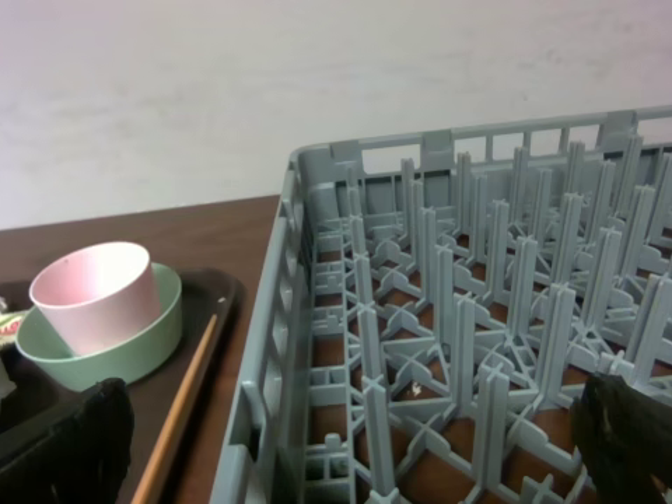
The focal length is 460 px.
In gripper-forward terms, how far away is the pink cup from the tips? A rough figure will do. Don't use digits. Seven inches
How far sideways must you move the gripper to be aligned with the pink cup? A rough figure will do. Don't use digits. Left six inches
